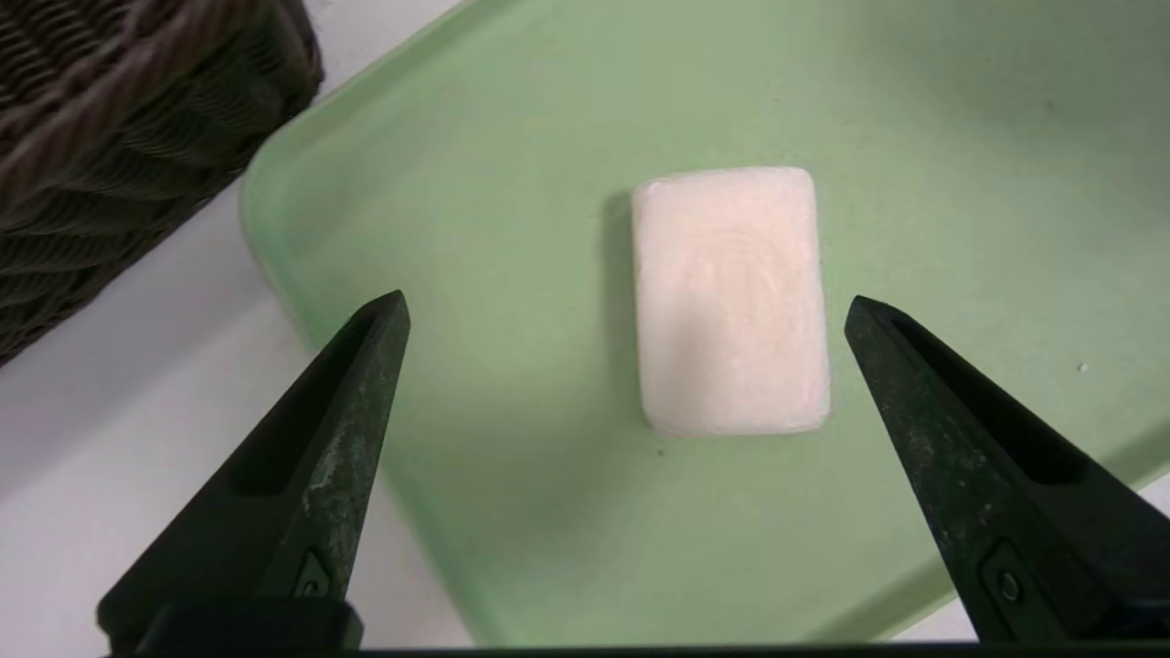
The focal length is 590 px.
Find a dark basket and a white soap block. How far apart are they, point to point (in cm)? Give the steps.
Dark basket: at (152, 85), depth ≈ 14.3 cm
White soap block: at (733, 350), depth ≈ 18.5 cm
Offset in the image plane ≈ 16.7 cm
Depth offset = 18.5 - 14.3 = 4.2 cm
Straight-line distance = sqrt(offset in the image plane^2 + depth offset^2) = sqrt(16.7^2 + 4.2^2) = 17.2 cm
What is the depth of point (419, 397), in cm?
22.6
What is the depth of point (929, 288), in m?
0.207
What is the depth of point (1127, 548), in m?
0.065
